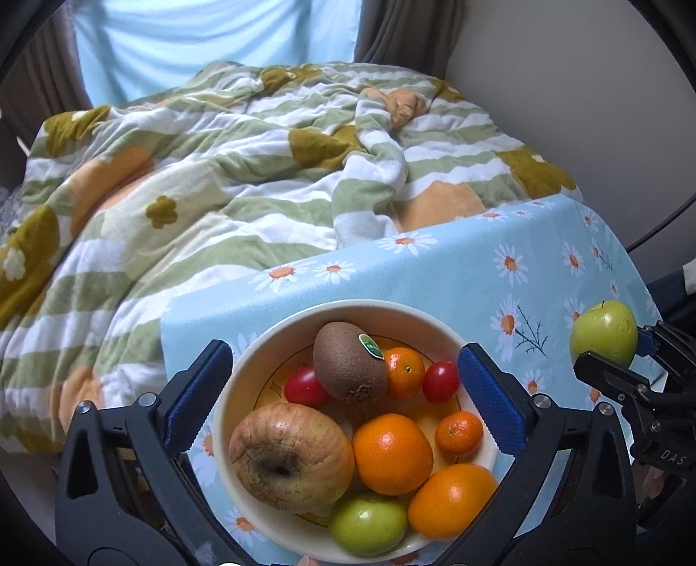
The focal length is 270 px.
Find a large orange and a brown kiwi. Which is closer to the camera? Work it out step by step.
Large orange: pixel (392, 450), depth ≈ 12.0 cm
Brown kiwi: pixel (351, 374), depth ≈ 14.3 cm
Compare the depths: 12.0 < 14.3
Closer to the camera: large orange
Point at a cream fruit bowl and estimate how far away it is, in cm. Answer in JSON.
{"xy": [283, 348], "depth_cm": 18.0}
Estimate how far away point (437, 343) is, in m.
0.190
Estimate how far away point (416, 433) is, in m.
0.132
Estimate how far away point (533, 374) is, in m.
0.207
